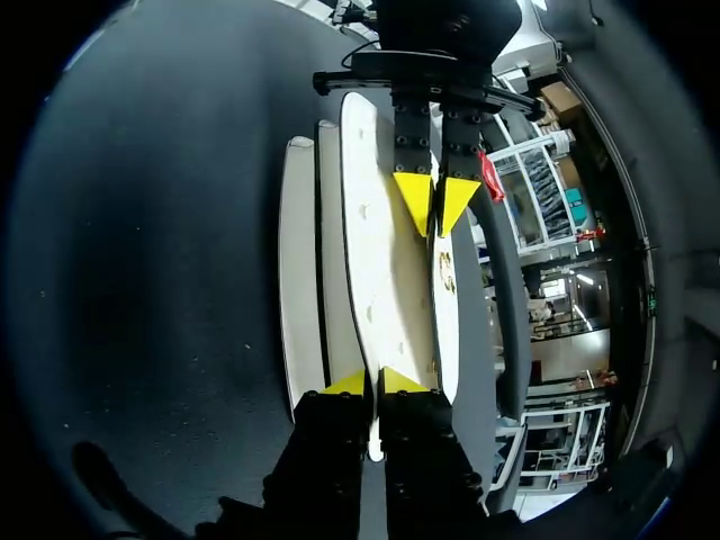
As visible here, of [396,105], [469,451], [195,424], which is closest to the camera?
[195,424]

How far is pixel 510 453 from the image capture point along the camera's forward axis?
1.018 meters

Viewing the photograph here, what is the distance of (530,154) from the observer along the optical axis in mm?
2084

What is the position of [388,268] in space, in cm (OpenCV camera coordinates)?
(0.8, -0.6, 12.2)

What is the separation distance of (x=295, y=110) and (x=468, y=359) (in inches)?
16.22

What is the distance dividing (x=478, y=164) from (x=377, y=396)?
134 mm

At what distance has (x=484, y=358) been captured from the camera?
16.85 inches

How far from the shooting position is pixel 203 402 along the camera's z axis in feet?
0.288

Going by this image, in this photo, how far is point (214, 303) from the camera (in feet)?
0.350

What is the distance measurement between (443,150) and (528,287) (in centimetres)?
185.7

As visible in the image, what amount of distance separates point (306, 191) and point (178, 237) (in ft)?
0.295

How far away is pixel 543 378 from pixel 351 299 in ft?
18.972

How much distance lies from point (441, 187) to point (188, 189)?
149mm

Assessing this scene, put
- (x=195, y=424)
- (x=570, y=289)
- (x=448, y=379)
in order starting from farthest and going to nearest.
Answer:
(x=570, y=289)
(x=448, y=379)
(x=195, y=424)

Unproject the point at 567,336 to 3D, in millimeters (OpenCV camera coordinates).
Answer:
(4086, 1202, 3675)

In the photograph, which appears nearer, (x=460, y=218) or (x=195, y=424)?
(x=195, y=424)

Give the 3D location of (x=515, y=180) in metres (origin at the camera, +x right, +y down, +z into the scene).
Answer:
(1.969, -1.375, 2.663)

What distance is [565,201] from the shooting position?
6.139 feet

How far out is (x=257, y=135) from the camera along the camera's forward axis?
14.0 cm

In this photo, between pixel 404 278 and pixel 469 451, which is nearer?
pixel 404 278

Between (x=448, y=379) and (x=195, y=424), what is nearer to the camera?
(x=195, y=424)

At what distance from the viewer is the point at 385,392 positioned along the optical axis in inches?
3.39

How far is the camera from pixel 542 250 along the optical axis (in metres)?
2.188
